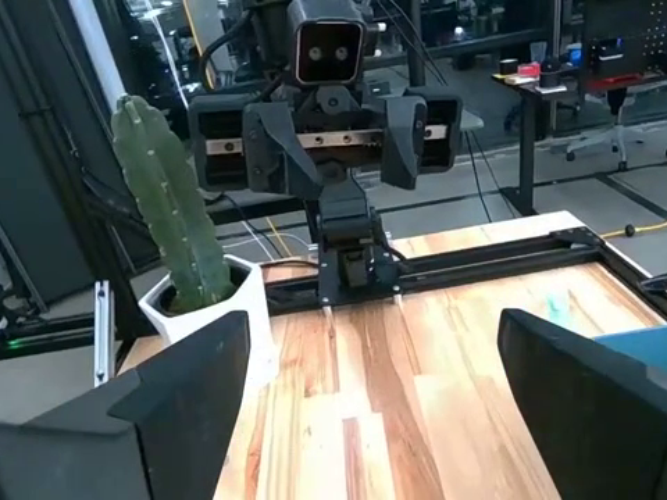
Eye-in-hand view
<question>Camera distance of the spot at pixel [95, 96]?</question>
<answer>About 114.3 in</answer>
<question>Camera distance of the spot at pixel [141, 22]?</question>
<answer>About 128.0 in</answer>
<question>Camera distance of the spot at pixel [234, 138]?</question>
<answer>About 12.4 in</answer>
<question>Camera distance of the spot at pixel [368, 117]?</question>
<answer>About 11.5 in</answer>
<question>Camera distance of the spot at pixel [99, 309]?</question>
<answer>About 25.7 in</answer>
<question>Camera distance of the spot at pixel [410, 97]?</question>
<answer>About 11.4 in</answer>
